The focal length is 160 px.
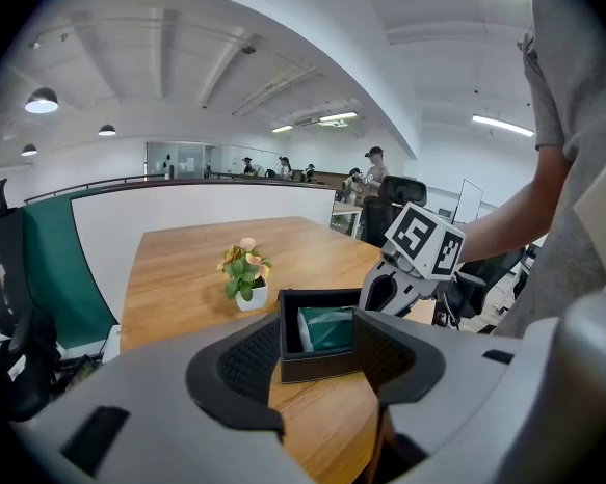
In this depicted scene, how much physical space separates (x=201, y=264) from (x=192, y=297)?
0.519 feet

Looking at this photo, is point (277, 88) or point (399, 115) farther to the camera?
point (277, 88)

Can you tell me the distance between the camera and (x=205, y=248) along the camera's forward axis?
22.12 inches

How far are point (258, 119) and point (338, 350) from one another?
673.2cm

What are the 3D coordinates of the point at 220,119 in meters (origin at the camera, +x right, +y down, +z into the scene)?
(-2.827, -4.031, 4.095)

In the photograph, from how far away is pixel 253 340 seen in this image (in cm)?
7.2

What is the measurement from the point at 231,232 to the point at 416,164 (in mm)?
4463

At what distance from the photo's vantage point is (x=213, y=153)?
14.465ft

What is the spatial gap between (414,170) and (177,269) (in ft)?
15.37

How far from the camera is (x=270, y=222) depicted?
0.96 metres

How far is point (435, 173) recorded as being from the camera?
2889mm

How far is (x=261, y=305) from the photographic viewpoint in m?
0.34

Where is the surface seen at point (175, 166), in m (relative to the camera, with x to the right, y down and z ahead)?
(-4.157, -2.345, 3.978)

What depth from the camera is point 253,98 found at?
11.187ft

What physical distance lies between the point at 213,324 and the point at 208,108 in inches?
247.58

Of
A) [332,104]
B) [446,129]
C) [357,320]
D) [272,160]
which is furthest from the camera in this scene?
[272,160]

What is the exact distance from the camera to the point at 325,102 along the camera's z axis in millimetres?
3306

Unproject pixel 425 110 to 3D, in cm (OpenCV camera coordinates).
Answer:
(279.7, -302.4, 229.0)

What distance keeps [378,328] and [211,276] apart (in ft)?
1.54

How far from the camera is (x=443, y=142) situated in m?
2.53

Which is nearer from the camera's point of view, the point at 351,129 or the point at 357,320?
the point at 357,320

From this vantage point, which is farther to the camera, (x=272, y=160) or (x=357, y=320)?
(x=272, y=160)

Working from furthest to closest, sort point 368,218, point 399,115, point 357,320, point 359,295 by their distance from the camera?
point 399,115 → point 368,218 → point 359,295 → point 357,320
